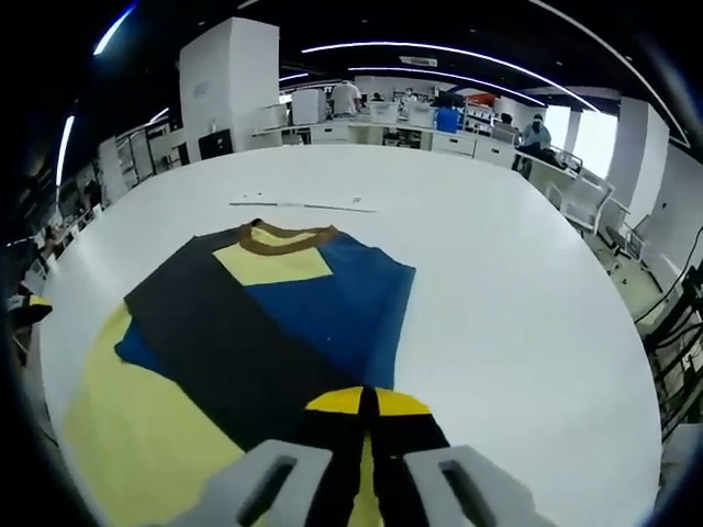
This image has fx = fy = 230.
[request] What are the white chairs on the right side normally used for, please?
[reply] Sitting on
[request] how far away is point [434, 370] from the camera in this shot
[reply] 154 mm
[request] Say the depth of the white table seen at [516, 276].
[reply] 233 mm
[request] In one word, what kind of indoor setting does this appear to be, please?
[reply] Office
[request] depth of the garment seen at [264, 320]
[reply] 180 mm
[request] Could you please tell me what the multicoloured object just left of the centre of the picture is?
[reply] A colour-block shirt
